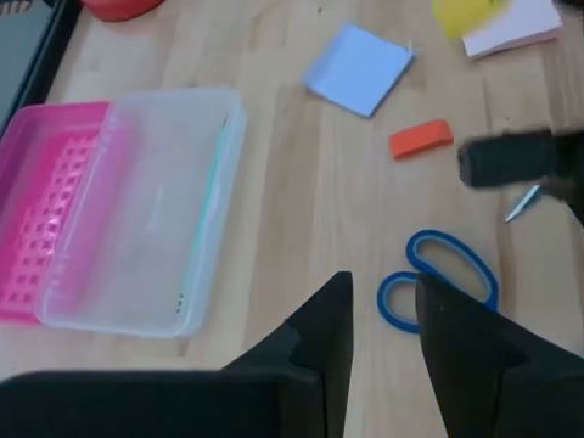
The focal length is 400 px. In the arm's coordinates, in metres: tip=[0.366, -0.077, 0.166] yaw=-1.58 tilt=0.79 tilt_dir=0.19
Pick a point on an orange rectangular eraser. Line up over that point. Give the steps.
Orange rectangular eraser: pixel (428, 135)
Going straight down, the gripper lands at: (417, 353)
Gap right in the picture ≈ 0.021 m
Gap up in the picture ≈ 0.164 m
Picture right, in the arm's axes = (cos(yaw), sin(yaw)) = (cos(-1.58), sin(-1.58)) = (-0.009, -1.000)
Picture up, in the arm's axes = (-sin(yaw), cos(yaw)) = (1.000, -0.009)
Move = gap right × picture right + gap up × picture up = 0.021 × (-0.009, -1.000) + 0.164 × (1.000, -0.009) = (0.164, -0.022) m
Target = tip + move = (0.366, -0.077) + (0.164, -0.022) = (0.530, -0.099) m
Length of the move = √(0.164² + (-0.022)²) = 0.165 m
Lined up before moving (within 0.02 m)? 0.165 ≥ 0.02, so no
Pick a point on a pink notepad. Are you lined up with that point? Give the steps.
Pink notepad: pixel (526, 26)
Going straight down, the gripper lands at: (417, 353)
Gap right in the picture ≈ 0.110 m
Gap up in the picture ≈ 0.254 m
Picture right, in the arm's axes = (cos(yaw), sin(yaw)) = (cos(-1.58), sin(-1.58)) = (-0.009, -1.000)
Picture up, in the arm's axes = (-sin(yaw), cos(yaw)) = (1.000, -0.009)
Move = gap right × picture right + gap up × picture up = 0.110 × (-0.009, -1.000) + 0.254 × (1.000, -0.009) = (0.253, -0.112) m
Target = tip + move = (0.366, -0.077) + (0.253, -0.112) = (0.619, -0.189) m
Length of the move = √(0.253² + (-0.112)²) = 0.277 m
Lined up (within 0.02 m)? 0.277 ≥ 0.02, so no
